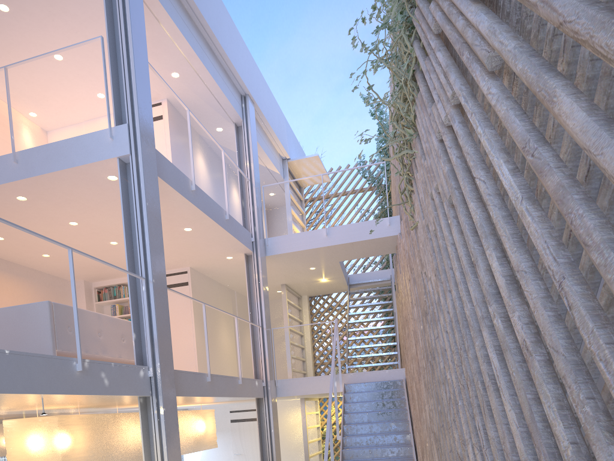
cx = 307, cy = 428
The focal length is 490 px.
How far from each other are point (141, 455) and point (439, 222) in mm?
3072

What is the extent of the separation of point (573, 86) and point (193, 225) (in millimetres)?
3615

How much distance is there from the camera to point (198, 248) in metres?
4.31

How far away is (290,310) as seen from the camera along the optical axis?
19.6 ft

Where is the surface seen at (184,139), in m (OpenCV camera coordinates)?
(-1.08, -2.54, 4.33)

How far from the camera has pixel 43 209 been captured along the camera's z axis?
3309mm

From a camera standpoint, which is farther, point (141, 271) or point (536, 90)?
point (141, 271)

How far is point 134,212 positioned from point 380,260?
4.09 metres

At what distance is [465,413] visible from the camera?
4.63 ft

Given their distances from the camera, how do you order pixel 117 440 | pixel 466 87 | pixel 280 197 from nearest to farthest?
pixel 466 87 → pixel 117 440 → pixel 280 197

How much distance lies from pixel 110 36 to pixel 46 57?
1.21 meters

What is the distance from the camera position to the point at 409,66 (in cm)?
215

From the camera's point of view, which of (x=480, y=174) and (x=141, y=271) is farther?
(x=141, y=271)

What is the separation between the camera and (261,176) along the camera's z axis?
218 inches

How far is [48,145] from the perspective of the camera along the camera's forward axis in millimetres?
2840

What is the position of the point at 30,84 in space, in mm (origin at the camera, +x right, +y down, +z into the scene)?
(-2120, -2644, 3787)

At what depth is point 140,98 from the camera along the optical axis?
2.71 meters

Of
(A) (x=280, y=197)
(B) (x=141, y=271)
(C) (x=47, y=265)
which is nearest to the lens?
(B) (x=141, y=271)

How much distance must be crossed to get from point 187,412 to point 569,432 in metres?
4.43

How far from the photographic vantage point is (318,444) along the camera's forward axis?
6.38 metres

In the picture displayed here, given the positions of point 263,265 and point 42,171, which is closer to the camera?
point 42,171

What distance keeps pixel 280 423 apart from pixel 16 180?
4129 mm

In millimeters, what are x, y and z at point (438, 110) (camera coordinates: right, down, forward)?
(386, -935, 1448)
